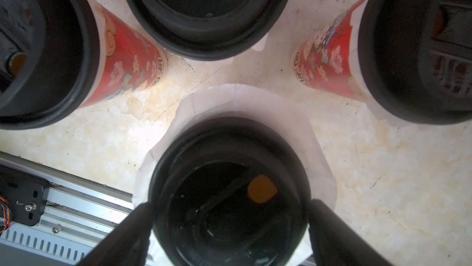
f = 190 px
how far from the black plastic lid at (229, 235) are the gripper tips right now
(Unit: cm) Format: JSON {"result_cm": 0.8}
